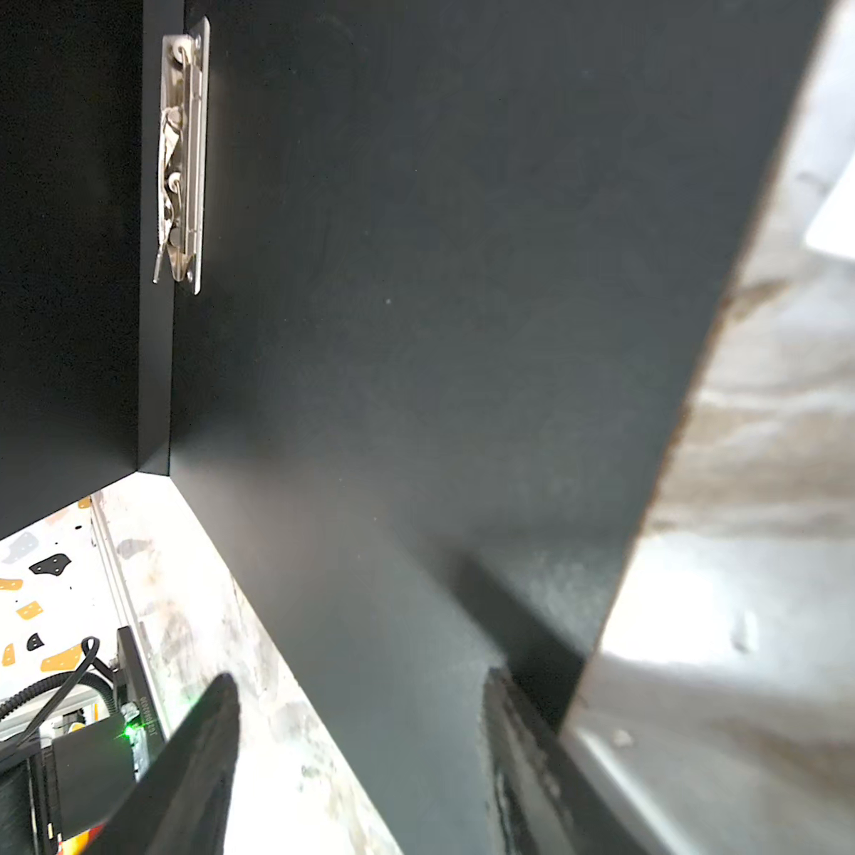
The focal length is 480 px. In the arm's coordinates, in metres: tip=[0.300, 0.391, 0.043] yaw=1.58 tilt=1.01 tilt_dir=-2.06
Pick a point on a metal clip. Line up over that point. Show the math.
Metal clip: at (183, 48)
Spot straight below the gripper: (444, 657)
Offset right in the picture ≈ -0.130 m
Offset up in the picture ≈ 0.187 m
Picture right, in the arm's axes = (cos(yaw), sin(yaw)) = (cos(1.58), sin(1.58)) = (-0.009, 1.000)
Picture up, in the arm's axes = (-sin(yaw), cos(yaw)) = (-1.000, -0.009)
Move = offset right · picture right + offset up · picture up = -0.130 · (-0.009, 1.000) + 0.187 · (-1.000, -0.009) = (-0.186, -0.132) m
New position = tip + move = (0.300, 0.391) + (-0.186, -0.132) = (0.114, 0.259) m
Distance to move = √((-0.186)² + (-0.132)²) = 0.228 m
Lined up to begin with (within 0.02 m)? 0.228 ≥ 0.02, so no
